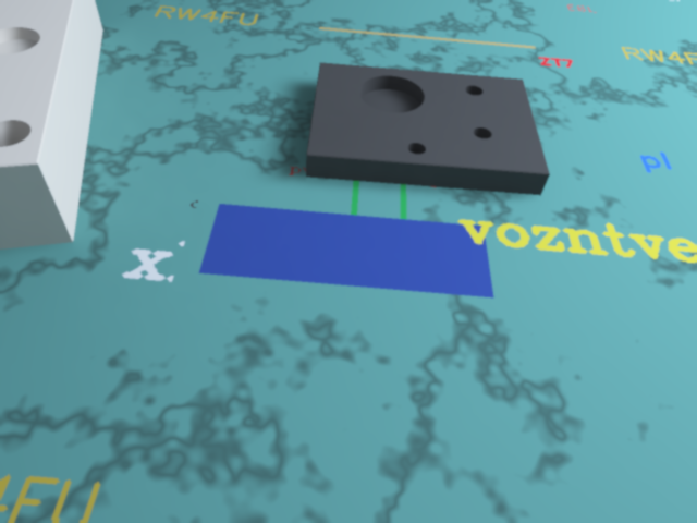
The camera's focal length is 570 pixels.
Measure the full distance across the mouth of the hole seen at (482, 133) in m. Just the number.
0.010
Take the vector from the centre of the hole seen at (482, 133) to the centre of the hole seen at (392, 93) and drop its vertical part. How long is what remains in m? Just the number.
0.058
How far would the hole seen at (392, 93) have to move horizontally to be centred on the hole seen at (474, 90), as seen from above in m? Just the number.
0.050
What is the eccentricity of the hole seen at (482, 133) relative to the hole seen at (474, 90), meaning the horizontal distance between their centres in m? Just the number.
0.042
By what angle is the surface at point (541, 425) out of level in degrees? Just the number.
0
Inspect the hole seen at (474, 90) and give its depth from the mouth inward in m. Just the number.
0.005
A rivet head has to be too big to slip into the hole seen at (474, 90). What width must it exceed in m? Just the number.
0.011
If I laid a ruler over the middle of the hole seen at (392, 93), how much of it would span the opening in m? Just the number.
0.038
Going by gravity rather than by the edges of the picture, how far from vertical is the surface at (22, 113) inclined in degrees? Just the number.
90
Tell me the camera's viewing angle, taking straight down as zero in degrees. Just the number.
41
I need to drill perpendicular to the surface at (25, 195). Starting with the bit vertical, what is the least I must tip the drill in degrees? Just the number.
90
